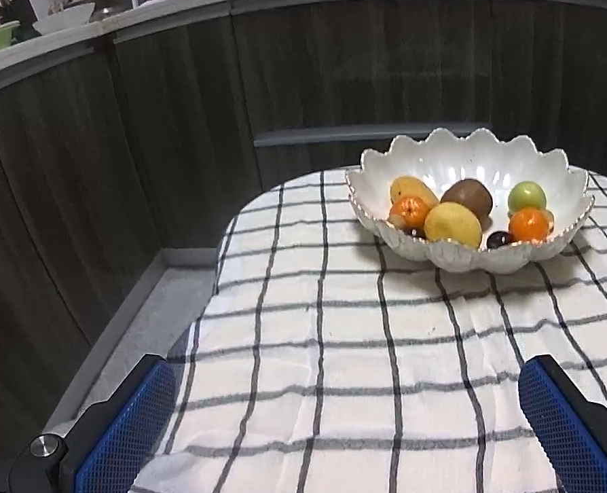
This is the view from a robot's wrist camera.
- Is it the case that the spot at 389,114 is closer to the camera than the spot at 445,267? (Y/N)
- N
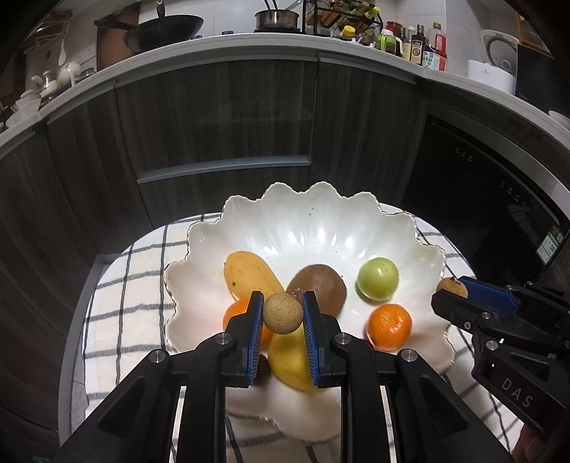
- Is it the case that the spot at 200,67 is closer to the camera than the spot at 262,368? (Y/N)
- N
